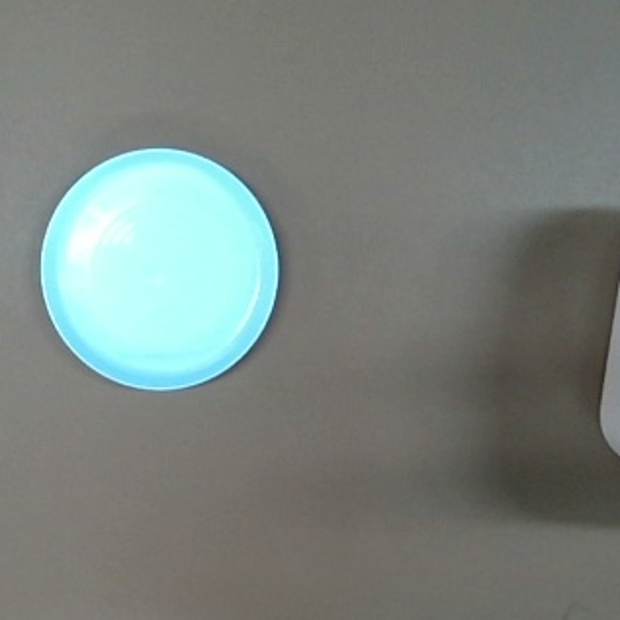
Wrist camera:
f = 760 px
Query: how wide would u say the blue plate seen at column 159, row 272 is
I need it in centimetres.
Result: The blue plate seen at column 159, row 272: about 18.4 centimetres.
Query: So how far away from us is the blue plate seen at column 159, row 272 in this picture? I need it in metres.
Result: Looks like 0.603 metres.
